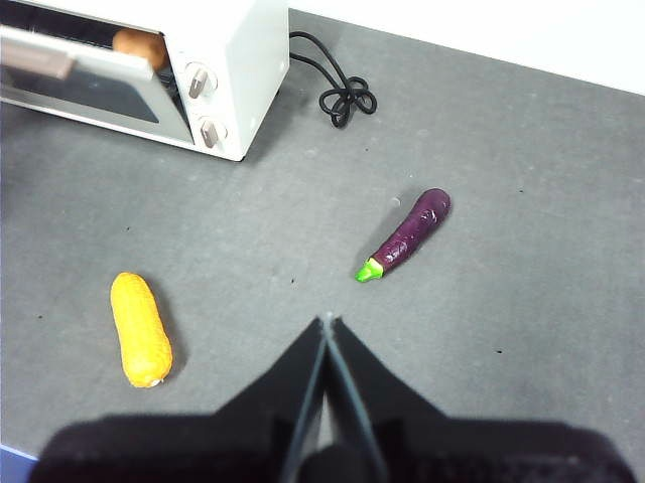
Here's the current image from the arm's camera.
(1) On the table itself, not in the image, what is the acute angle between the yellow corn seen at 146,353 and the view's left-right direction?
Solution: roughly 66°
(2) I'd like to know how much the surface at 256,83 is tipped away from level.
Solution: roughly 89°
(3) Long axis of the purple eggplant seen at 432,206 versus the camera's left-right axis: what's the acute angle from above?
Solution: roughly 50°
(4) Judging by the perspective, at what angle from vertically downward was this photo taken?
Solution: roughly 32°
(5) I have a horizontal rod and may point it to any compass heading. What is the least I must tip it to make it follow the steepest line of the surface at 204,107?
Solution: roughly 89°
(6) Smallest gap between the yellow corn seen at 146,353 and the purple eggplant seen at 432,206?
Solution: roughly 213 mm
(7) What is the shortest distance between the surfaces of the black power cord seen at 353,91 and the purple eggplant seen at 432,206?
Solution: roughly 180 mm
